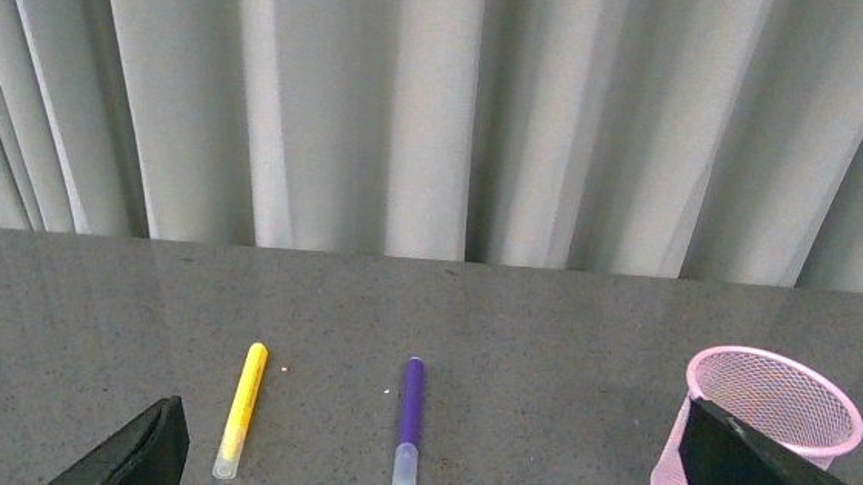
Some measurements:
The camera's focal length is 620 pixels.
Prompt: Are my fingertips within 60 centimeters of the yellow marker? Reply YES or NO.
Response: YES

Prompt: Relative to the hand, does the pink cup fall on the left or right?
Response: right

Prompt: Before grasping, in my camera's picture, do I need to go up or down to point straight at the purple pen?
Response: down

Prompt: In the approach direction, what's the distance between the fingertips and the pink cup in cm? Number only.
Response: 21.9

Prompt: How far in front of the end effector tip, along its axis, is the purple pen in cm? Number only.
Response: 26.1

